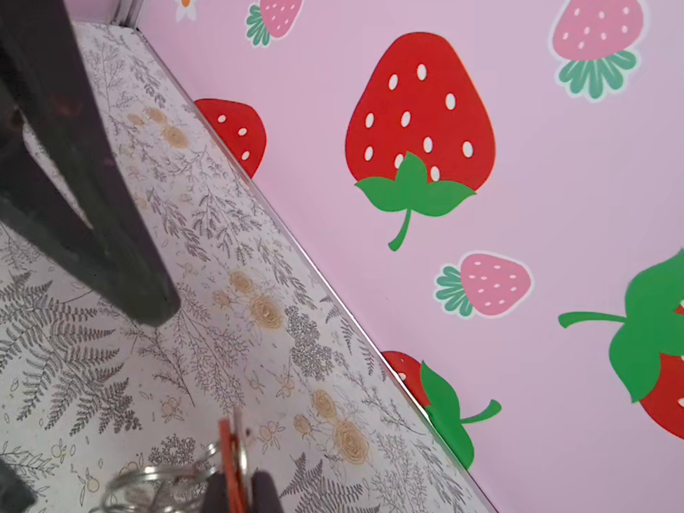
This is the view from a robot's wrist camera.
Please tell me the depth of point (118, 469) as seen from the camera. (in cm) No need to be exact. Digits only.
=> 32
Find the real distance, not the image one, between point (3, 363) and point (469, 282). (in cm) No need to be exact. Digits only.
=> 46
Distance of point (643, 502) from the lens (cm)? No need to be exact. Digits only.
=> 53
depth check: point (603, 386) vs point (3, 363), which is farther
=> point (603, 386)
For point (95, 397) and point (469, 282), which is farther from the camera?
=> point (469, 282)
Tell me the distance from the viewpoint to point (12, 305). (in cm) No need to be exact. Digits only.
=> 33
